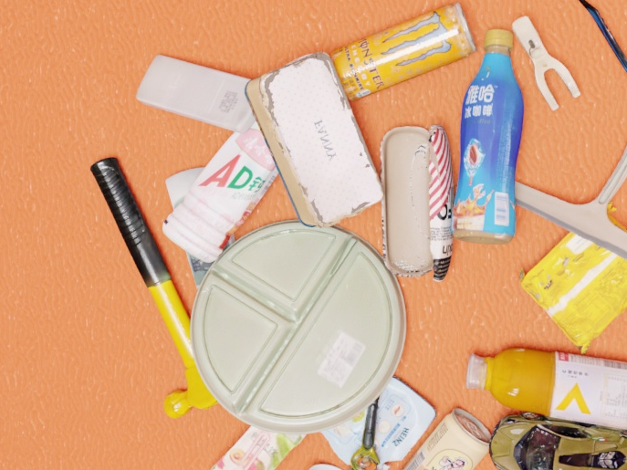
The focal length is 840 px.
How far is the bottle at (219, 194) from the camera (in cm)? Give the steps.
Endpoints: (262, 133), (178, 246)
True span ~ 15.0 cm
Apparent span = sqrt((262 - 178)**2 + (246 - 133)**2) = 141 px
Depth = focal length * true span / apparent span = 840 * 15.0 / 141 = 89.4 cm
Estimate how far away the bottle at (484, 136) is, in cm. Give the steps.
Endpoints: (499, 29), (482, 242)
True span ~ 21.9 cm
Apparent span = sqrt((499 - 482)**2 + (242 - 29)**2) = 214 px
Depth = focal length * true span / apparent span = 840 * 21.9 / 214 = 86.0 cm
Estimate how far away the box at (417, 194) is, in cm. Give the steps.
Endpoints: (414, 125), (419, 275)
True span ~ 15.7 cm
Apparent span = sqrt((419 - 414)**2 + (275 - 125)**2) = 150 px
Depth = focal length * true span / apparent span = 840 * 15.7 / 150 = 87.9 cm
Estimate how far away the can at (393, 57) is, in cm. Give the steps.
Endpoints: (339, 77), (468, 26)
True span ~ 14.5 cm
Apparent span = sqrt((468 - 339)**2 + (77 - 26)**2) = 139 px
Depth = focal length * true span / apparent span = 840 * 14.5 / 139 = 87.6 cm
